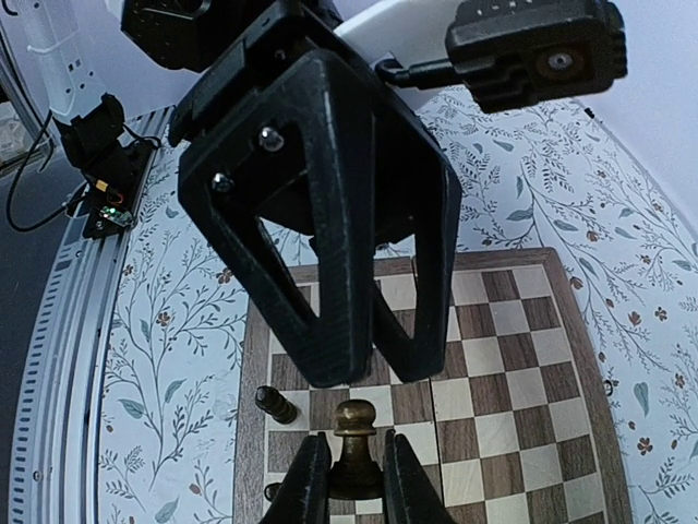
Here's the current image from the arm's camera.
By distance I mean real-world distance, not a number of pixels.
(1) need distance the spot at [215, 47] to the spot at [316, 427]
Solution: Approximately 24.7 centimetres
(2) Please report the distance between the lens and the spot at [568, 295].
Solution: Approximately 28.8 centimetres
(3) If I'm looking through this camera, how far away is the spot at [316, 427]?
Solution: Approximately 24.4 centimetres
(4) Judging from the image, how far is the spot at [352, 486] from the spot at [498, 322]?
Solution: Approximately 23.3 centimetres
